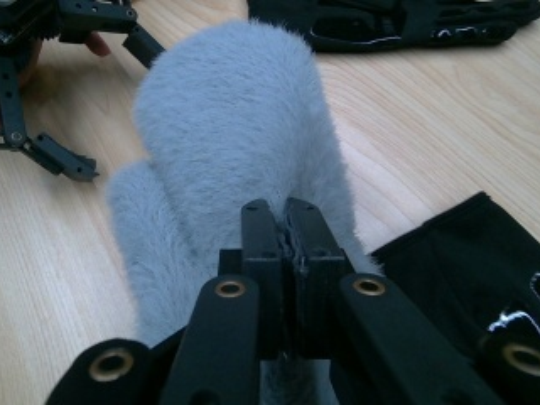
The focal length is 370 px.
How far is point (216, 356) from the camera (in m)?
0.053
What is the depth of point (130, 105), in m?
0.266
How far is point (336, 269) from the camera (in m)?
0.076
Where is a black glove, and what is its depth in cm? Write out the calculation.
Position in the image: (345, 26)
Edges: (284, 26), (520, 26)
Size in the image = 520 - 284 = 236 px
Real size ~ 17.1 cm
Distance = focal length * real size / size in the image = 370 * 17.1 / 236 = 26.8 cm
